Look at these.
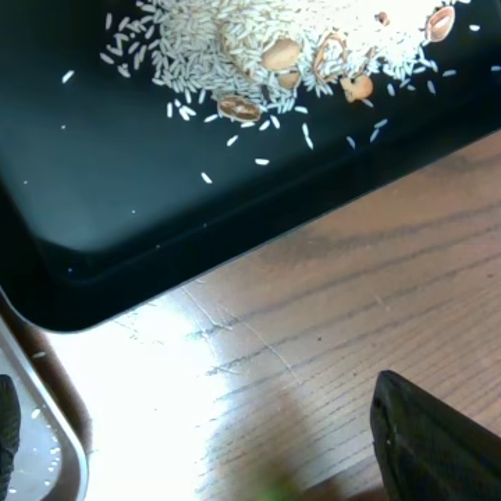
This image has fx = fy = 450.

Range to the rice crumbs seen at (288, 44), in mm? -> approximately 204 mm
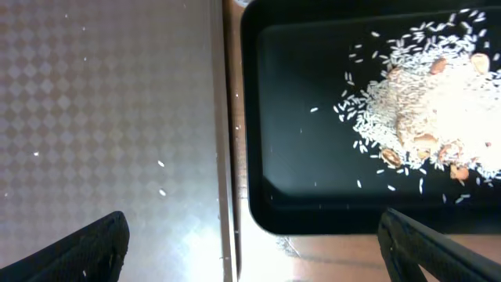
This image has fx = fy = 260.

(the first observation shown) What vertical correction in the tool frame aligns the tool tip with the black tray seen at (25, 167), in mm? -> up by 19 mm
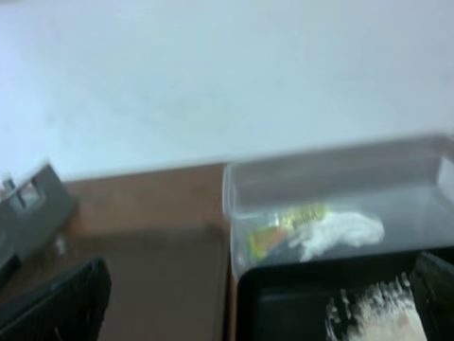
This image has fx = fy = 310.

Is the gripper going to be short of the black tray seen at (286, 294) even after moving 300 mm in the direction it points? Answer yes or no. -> no
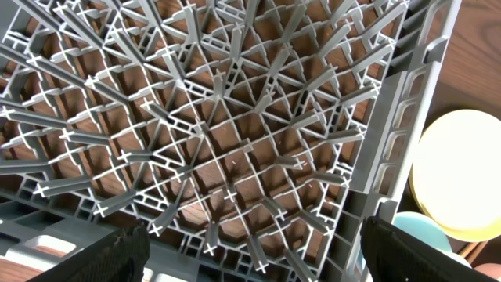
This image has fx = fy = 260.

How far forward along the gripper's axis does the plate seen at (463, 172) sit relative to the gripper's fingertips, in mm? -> approximately 250 mm
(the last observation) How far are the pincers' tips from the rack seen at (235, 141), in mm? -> approximately 247 mm
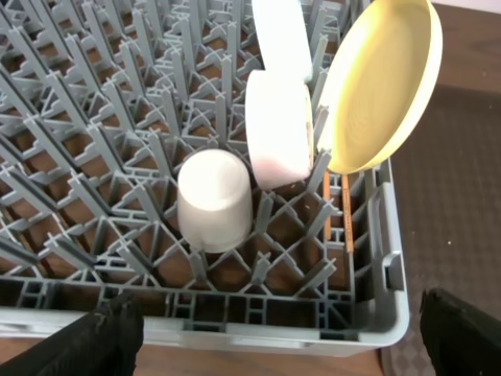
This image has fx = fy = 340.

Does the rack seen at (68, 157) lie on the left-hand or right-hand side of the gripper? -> left
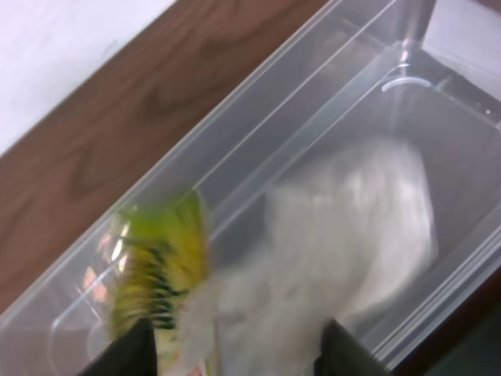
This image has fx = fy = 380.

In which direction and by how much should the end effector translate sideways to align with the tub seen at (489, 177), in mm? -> right by 158 mm
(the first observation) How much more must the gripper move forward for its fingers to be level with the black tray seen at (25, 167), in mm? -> approximately 133 mm
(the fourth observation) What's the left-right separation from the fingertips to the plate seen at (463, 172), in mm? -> right by 319 mm
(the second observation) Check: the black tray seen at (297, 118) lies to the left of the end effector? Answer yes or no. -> no
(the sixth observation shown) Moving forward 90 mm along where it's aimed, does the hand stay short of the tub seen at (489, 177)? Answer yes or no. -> yes
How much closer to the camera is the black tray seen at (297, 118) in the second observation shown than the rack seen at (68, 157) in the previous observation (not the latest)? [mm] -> 127 mm
